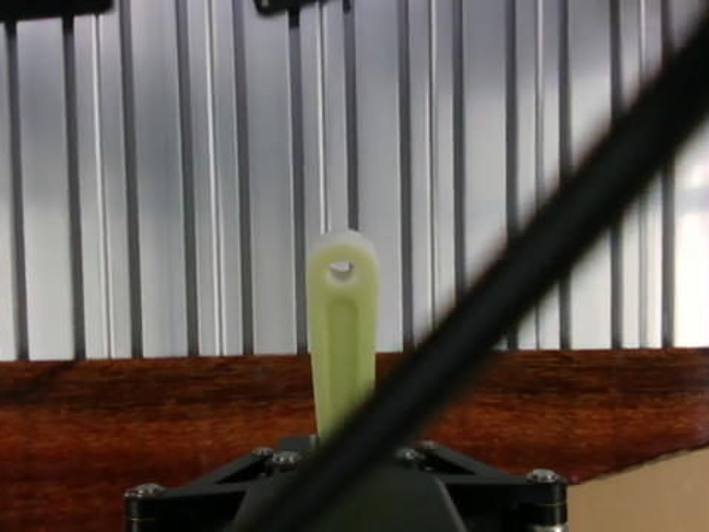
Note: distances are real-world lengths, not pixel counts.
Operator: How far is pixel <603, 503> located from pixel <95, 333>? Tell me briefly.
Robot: I'd say 15.7 in.
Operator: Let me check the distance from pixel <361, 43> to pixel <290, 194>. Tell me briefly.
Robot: Straight line: 4.8 in.
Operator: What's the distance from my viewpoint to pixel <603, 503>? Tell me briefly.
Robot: 19.9 in or so.
